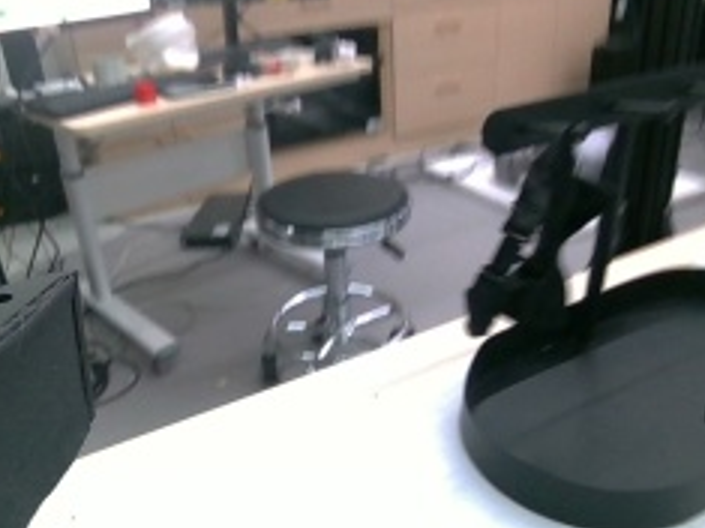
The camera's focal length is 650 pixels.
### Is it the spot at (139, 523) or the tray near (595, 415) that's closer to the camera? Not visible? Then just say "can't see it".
The spot at (139, 523)

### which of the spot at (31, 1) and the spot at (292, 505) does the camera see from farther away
The spot at (31, 1)

